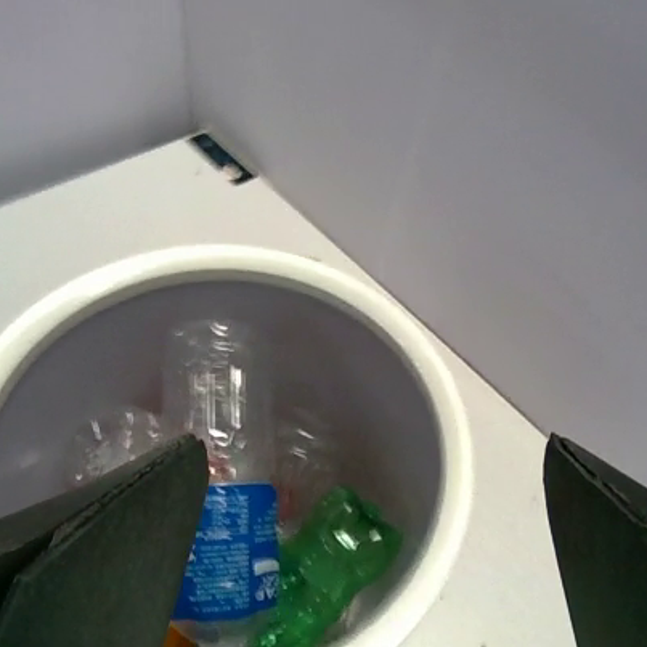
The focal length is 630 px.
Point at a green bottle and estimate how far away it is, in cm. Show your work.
Location: (345, 546)
Opposite edges: (254, 644), (376, 510)
Size in the image = √((376 - 254)² + (644 - 510)²) = 181 px
Physical size ≈ 10.3 cm
Depth = focal length × physical size / size in the image = 630 × 10.3 / 181 = 35.9 cm
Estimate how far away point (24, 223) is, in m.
0.714
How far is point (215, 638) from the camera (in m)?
0.310
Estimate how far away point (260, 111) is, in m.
0.760
